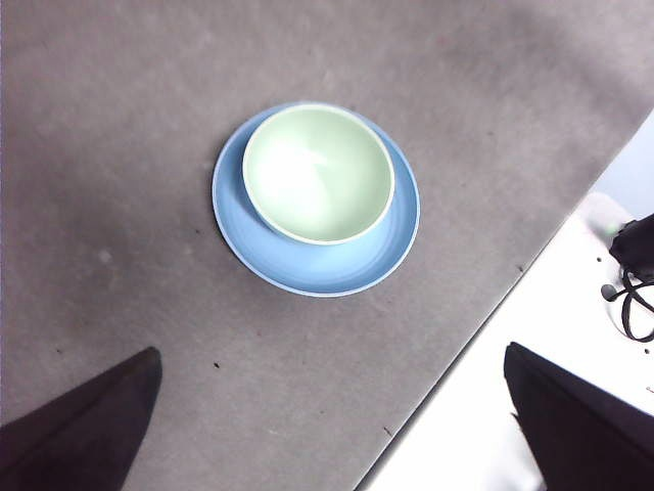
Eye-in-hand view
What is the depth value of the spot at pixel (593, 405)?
8.7 centimeters

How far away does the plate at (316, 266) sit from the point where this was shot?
44.2 centimeters

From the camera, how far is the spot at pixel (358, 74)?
53.9 centimeters

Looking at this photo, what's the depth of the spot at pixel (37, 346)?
37.6 centimeters

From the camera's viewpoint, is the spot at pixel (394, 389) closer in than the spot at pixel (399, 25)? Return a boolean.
true

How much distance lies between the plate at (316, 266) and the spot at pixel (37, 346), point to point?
24.0 centimeters

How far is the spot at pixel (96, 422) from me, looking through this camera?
9.4 centimeters

